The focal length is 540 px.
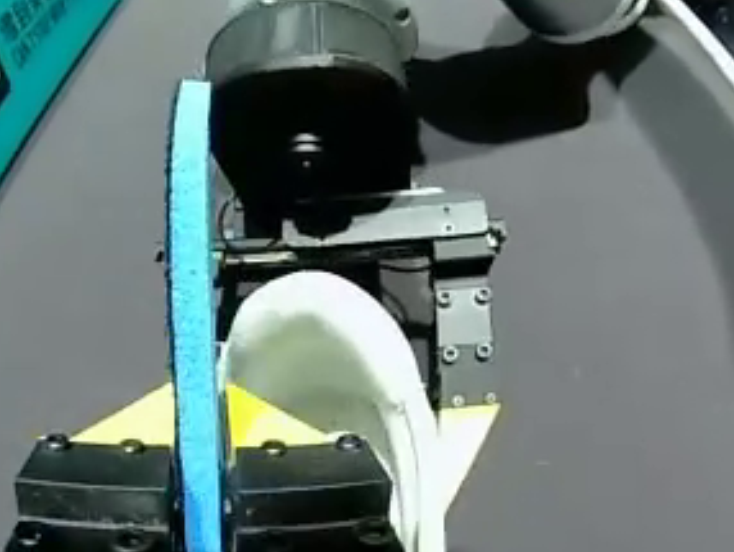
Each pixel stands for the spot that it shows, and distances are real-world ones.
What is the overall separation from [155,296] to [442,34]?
316mm

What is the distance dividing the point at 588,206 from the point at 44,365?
0.317 metres

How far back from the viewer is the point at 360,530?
3.40 inches

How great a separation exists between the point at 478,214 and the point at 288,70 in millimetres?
87

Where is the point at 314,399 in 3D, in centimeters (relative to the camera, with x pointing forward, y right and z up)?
(14.4, -1.3, -3.3)

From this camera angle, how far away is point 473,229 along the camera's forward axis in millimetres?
191

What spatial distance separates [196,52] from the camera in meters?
0.408

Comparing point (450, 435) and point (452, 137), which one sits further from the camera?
point (452, 137)

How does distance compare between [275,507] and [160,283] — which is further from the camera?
[160,283]

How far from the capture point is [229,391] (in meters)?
0.116

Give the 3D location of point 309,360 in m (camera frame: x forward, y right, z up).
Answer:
(0.132, -0.014, -0.021)

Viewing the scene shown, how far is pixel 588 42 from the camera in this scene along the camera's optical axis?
1.387 feet

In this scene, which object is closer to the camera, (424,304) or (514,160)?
(424,304)

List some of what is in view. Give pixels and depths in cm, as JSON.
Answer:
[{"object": "shoe", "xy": [322, 347], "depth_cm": 12.8}]

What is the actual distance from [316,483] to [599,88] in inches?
15.38

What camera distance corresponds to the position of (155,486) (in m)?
0.083

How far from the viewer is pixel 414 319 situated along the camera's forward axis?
0.267 m

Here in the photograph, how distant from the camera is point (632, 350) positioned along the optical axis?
0.256 metres
